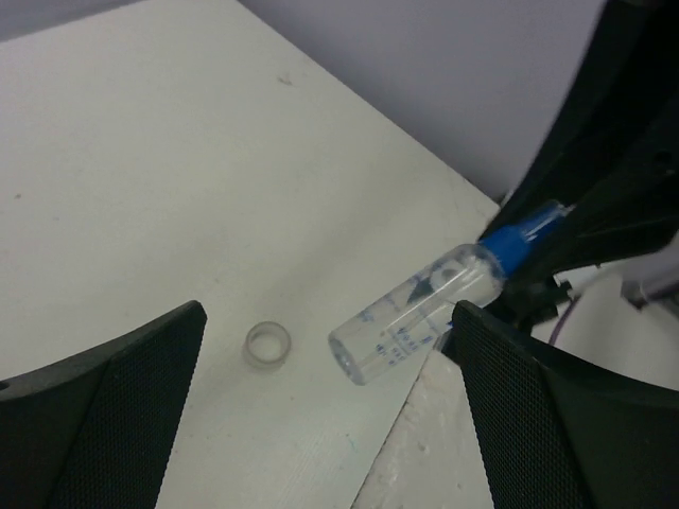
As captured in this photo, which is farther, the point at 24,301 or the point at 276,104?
the point at 276,104

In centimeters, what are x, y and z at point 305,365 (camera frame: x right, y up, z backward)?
(-4.8, -12.4, -47.9)

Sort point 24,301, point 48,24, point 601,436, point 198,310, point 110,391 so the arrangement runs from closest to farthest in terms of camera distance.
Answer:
point 601,436
point 110,391
point 198,310
point 24,301
point 48,24

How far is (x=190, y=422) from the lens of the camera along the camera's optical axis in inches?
15.97

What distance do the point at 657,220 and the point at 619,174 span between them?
0.037 m

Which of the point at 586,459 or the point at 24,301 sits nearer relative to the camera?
the point at 586,459

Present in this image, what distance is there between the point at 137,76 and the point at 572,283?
648 mm

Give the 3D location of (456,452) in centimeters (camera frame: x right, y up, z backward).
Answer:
(13.2, -23.3, -49.1)

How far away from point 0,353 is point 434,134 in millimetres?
715

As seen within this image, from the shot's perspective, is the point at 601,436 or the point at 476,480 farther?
the point at 476,480

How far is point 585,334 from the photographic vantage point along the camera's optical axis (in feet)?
2.204

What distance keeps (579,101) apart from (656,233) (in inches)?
2.97

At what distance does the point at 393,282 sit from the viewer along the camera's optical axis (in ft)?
1.925

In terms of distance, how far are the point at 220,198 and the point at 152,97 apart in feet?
0.628

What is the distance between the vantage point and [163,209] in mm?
507

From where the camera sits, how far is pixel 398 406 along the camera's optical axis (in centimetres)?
49.7

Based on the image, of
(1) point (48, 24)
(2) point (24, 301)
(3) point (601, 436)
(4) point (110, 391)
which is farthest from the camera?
(1) point (48, 24)

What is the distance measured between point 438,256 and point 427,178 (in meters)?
0.160

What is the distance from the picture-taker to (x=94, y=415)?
8.7 centimetres

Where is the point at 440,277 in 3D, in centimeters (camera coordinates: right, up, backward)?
(4.4, -0.9, -19.5)

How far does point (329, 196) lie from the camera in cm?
62.0

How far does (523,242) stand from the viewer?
0.190 m

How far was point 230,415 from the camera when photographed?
1.388 feet
